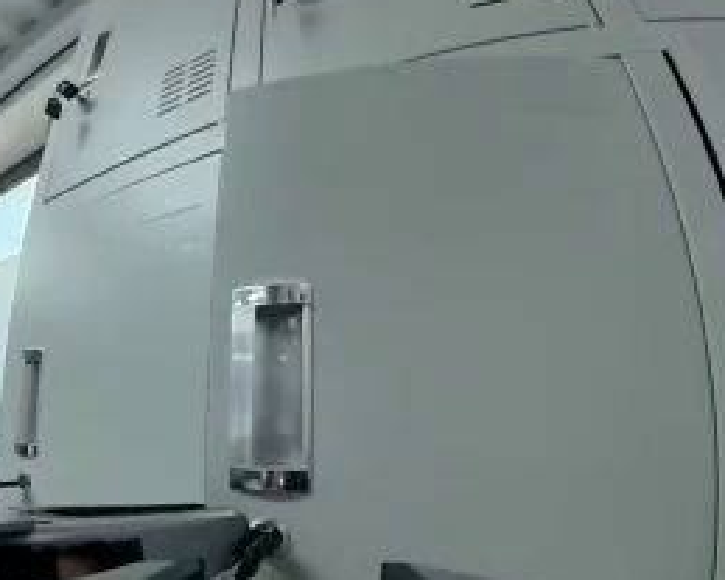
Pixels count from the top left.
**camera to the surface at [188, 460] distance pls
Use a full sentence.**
The depth of the surface at [188, 460] is 247 millimetres.

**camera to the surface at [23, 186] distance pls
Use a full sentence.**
The depth of the surface at [23, 186] is 1907 millimetres.

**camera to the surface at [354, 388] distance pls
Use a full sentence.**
The depth of the surface at [354, 388] is 195 millimetres.

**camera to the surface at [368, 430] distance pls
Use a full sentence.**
The depth of the surface at [368, 430] is 188 millimetres.

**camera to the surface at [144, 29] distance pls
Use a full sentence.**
The depth of the surface at [144, 29] is 436 millimetres.

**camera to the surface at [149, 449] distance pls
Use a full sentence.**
The depth of the surface at [149, 449] is 258 millimetres.

